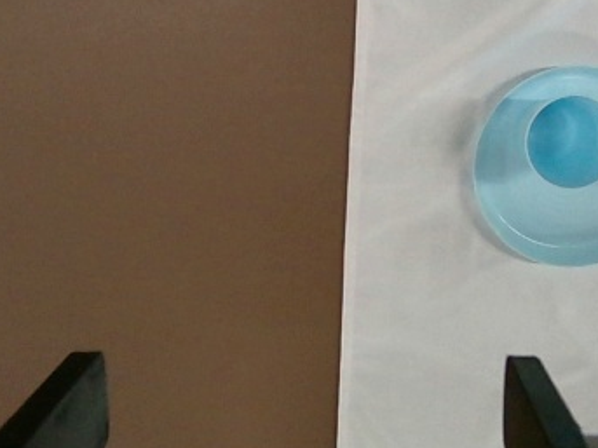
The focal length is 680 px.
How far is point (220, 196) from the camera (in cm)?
63.0
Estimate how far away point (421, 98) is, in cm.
61.9
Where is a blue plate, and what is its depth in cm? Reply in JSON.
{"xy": [576, 164], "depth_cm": 59.9}
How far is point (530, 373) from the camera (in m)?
0.138
